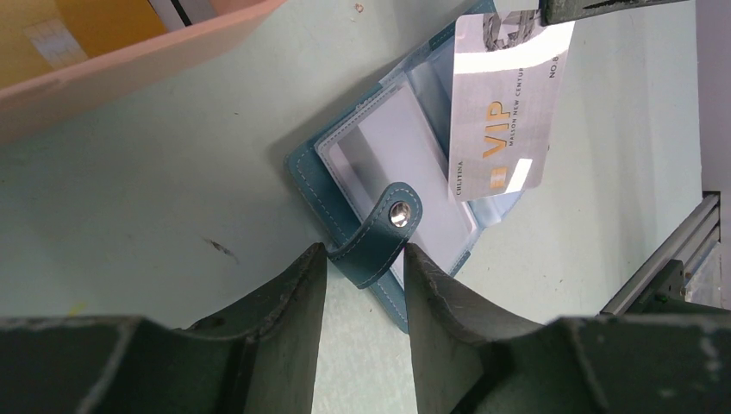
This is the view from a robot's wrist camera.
Determine how far the end effector tips are from the strap located at (x=366, y=254).
roughly 1.0 cm

